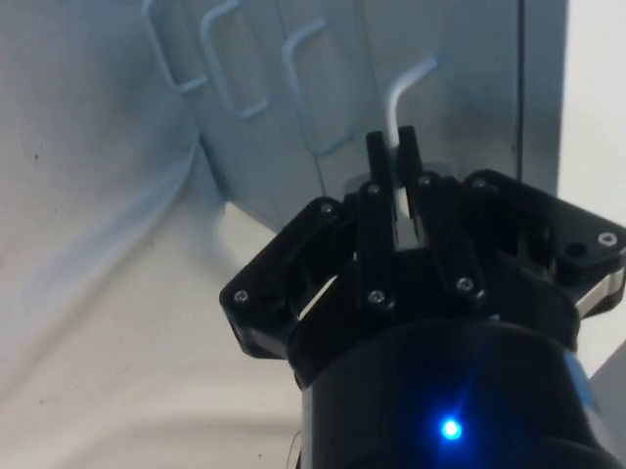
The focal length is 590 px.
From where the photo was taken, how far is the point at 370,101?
0.290m

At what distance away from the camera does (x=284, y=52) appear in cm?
28.4

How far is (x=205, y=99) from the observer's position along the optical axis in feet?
1.494

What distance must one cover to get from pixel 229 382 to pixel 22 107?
36.9 centimetres

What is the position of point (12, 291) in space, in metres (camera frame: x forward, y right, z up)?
(0.465, -0.235, -0.036)

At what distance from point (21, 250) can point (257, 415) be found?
36.5cm

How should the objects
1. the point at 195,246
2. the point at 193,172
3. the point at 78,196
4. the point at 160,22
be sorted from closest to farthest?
the point at 160,22
the point at 78,196
the point at 193,172
the point at 195,246

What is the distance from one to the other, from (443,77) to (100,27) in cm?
28.9

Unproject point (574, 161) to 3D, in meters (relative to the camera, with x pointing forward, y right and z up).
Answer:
(0.225, 0.097, 0.031)

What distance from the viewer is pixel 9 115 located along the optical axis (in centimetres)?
41.2

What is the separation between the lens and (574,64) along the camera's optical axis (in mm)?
196

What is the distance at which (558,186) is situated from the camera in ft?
0.740

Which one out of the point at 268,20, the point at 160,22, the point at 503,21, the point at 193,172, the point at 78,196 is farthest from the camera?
the point at 193,172

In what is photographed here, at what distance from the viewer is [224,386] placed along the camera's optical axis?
0.663 metres

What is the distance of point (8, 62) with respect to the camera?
398mm

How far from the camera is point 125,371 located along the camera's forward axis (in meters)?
0.568

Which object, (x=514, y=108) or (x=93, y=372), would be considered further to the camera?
(x=93, y=372)

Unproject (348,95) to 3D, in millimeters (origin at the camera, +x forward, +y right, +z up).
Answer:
(301, 17, 76)

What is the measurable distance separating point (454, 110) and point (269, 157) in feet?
0.668

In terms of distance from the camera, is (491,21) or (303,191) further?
(303,191)

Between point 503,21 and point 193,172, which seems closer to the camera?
point 503,21

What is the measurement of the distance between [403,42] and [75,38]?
0.893 ft

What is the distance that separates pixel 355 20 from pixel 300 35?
0.032 metres
